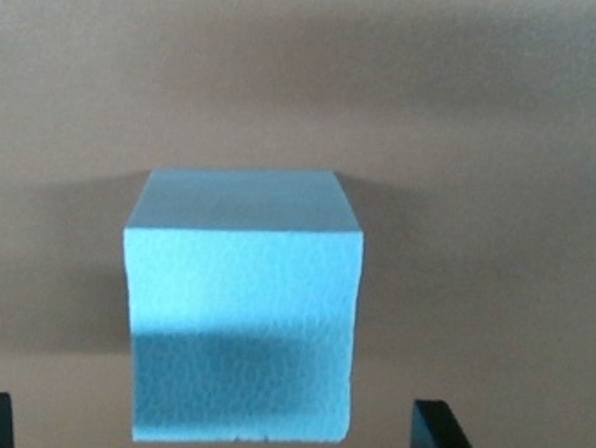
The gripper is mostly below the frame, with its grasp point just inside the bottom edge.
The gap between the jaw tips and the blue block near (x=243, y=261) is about 4.5cm.
